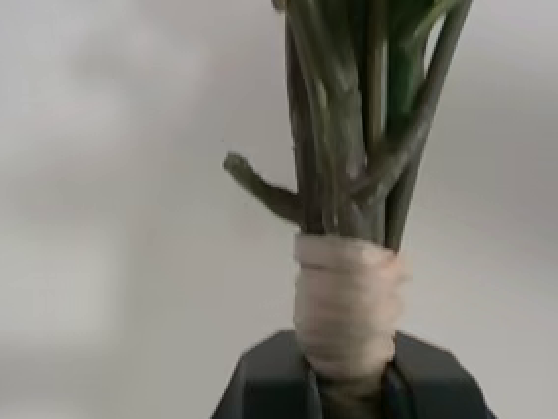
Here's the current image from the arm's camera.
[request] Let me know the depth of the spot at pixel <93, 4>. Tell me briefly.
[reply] Around 28.6 cm.
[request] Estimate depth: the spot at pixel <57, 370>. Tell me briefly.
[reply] Around 19.6 cm.
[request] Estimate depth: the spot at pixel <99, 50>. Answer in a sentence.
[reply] It's about 27.4 cm away.
